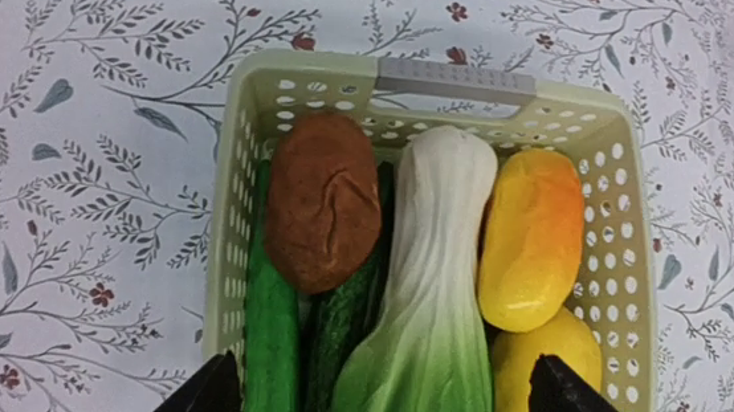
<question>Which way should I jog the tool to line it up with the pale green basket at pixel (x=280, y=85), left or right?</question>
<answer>left</answer>
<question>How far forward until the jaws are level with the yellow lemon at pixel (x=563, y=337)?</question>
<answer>approximately 8.3 cm</answer>
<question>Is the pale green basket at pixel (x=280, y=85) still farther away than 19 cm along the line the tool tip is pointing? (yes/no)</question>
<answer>no</answer>
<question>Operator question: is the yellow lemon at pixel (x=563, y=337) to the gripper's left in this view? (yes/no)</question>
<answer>no</answer>
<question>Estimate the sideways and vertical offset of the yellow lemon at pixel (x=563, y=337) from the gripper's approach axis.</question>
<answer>9.1 cm right; 8.7 cm down</answer>
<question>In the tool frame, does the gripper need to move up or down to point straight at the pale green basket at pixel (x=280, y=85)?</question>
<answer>up</answer>
